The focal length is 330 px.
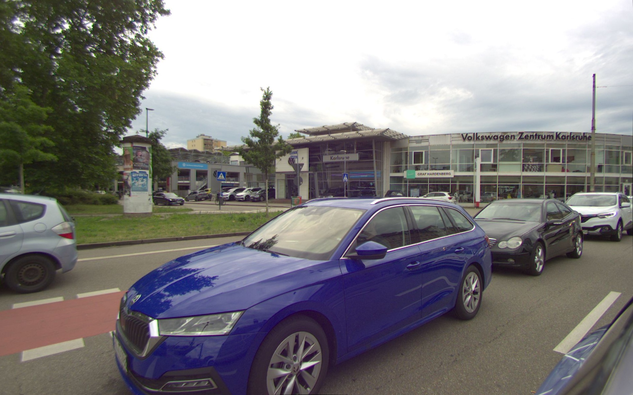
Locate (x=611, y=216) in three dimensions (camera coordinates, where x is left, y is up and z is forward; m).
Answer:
(-9.45, -0.69, 10.33)

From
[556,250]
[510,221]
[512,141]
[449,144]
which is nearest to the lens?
[510,221]

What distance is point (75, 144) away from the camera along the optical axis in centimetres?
2609

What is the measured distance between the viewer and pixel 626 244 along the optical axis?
31.1 feet

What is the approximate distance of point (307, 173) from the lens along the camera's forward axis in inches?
1559

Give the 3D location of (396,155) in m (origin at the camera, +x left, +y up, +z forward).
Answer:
(-9.81, 4.28, 37.97)

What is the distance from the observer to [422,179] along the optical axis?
39.1m

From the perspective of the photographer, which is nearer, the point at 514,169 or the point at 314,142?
the point at 514,169

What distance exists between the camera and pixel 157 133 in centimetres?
2421

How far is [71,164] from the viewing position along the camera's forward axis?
22.2m

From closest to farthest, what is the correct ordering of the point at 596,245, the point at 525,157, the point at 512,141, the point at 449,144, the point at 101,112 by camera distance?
the point at 596,245 → the point at 101,112 → the point at 512,141 → the point at 449,144 → the point at 525,157

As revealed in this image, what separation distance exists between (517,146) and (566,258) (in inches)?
1213

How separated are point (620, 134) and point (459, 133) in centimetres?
1605

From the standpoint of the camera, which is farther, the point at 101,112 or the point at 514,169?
the point at 514,169

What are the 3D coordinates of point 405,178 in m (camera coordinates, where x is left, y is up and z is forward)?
(-10.51, 1.66, 37.11)

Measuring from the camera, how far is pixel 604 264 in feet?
22.7

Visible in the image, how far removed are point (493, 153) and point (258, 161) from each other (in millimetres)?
26064

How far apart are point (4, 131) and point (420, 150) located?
37.0 meters

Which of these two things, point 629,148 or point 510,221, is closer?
point 510,221

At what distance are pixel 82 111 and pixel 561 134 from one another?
132 feet

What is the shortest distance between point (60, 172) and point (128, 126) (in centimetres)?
555

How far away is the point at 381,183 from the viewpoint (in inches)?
1491

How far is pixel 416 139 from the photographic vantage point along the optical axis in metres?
35.3
